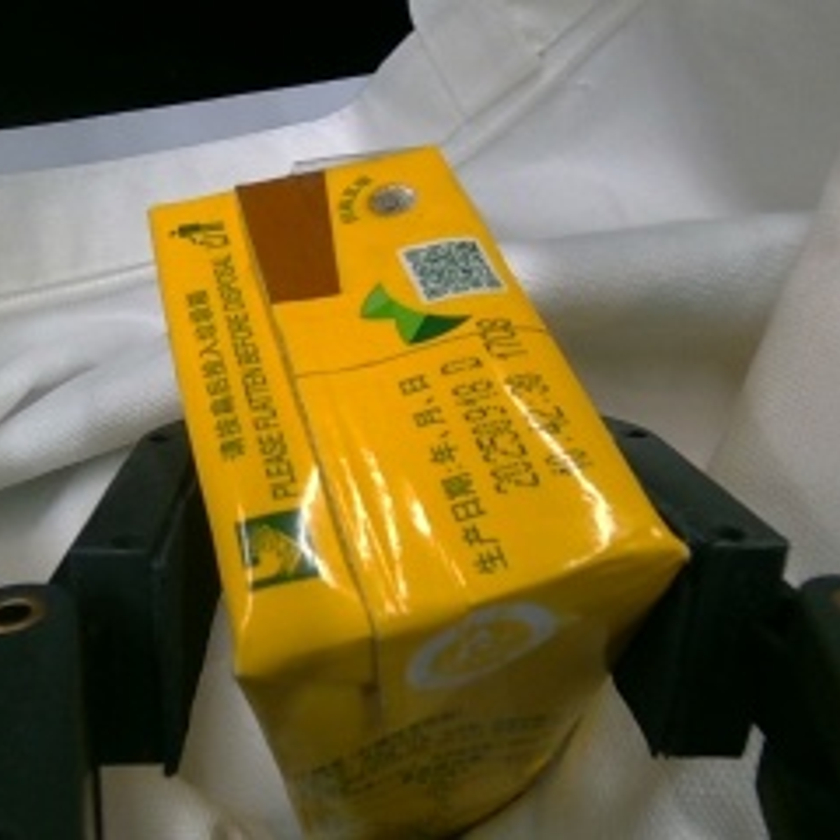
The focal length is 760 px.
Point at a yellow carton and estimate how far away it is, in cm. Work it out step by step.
Location: (453, 554)
Edges: (214, 537), (614, 452)
Span in pixels = √((614 − 214)² + (537 − 452)²) = 409 px
Physical span ≈ 3.5 cm
Depth = focal length × physical span / span in pixels = 760 × 3.5 / 409 = 6.5 cm
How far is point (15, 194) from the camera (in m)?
0.18
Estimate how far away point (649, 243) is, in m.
0.14
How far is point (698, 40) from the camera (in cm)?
16.7
